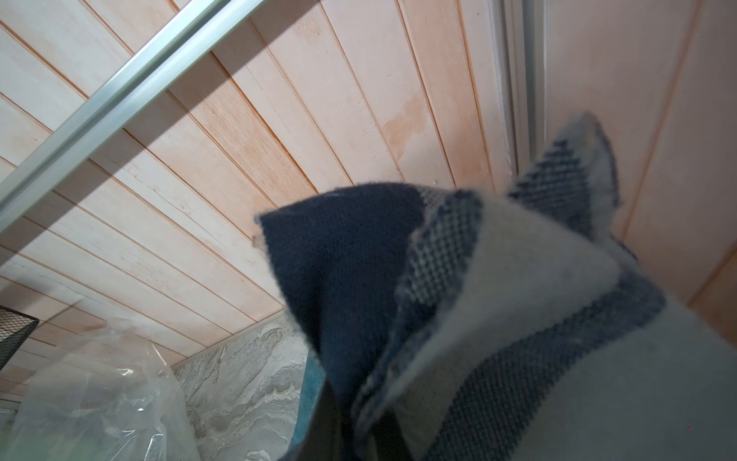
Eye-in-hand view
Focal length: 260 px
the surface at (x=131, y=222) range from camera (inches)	15.0
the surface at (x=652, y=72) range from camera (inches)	6.8
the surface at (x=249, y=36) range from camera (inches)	10.1
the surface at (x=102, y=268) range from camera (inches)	17.0
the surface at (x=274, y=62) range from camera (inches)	10.7
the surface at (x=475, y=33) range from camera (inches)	10.4
